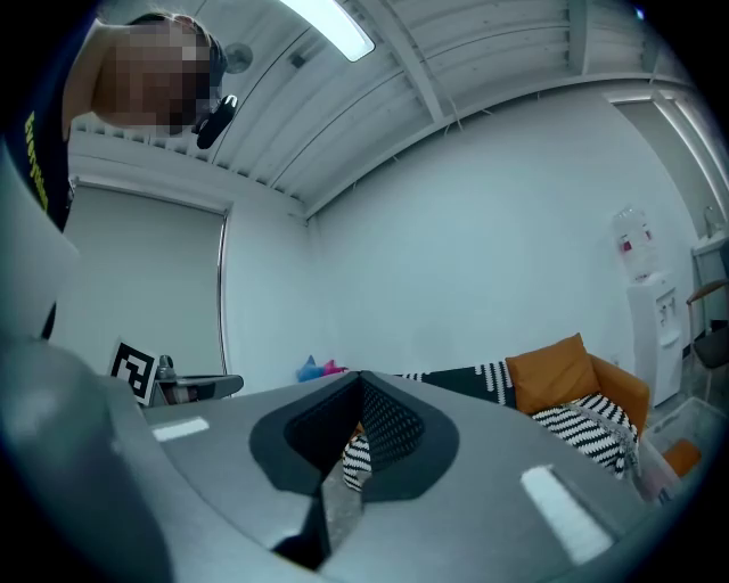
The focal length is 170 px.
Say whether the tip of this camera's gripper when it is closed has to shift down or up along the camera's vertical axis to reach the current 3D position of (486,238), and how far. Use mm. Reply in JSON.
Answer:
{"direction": "up", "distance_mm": 425}

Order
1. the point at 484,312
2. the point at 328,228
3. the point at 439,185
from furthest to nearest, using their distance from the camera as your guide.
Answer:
the point at 328,228 → the point at 439,185 → the point at 484,312

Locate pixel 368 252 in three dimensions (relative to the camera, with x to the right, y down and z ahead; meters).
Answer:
(0.033, -0.364, 1.637)

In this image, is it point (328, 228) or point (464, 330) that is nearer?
point (464, 330)

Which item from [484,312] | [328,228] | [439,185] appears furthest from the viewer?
[328,228]

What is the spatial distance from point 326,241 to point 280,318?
3.335 ft

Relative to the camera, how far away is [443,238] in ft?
4.110

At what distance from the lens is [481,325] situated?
3.466 feet

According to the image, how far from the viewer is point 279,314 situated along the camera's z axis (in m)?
1.488

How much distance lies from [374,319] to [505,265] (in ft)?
3.706

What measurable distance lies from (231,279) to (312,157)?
4.589 ft

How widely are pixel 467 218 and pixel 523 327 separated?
34.78 inches

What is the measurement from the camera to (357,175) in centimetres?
160.3

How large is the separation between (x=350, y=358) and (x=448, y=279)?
1.173 metres

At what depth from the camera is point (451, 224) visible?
4.006 ft

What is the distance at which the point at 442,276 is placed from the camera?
124.2cm

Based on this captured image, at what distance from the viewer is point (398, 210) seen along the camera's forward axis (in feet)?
4.886

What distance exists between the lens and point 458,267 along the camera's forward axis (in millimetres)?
1180

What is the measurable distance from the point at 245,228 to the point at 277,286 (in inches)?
25.46

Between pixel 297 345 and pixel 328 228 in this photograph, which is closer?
pixel 297 345

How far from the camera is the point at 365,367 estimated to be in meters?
1.555

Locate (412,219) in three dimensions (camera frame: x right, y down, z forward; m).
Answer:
(0.416, -0.616, 1.406)

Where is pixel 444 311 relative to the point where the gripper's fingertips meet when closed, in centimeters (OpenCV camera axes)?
(60.2, 10.8, 110.5)

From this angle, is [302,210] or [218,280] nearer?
[218,280]

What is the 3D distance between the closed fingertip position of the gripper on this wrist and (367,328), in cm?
149.9

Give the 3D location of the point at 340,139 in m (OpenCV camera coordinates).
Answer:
(-0.238, -1.434, 1.322)

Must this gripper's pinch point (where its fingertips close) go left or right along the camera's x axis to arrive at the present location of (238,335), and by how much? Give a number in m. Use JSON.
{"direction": "left", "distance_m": 0.988}
